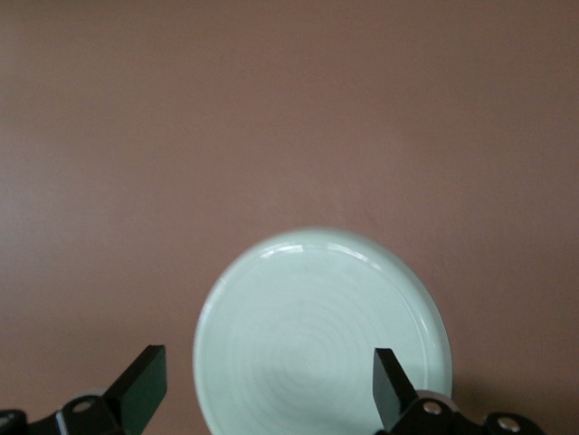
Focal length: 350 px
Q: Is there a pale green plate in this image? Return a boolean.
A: True
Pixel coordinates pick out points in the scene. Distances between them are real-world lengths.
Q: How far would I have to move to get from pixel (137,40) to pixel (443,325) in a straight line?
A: Approx. 39.0 cm
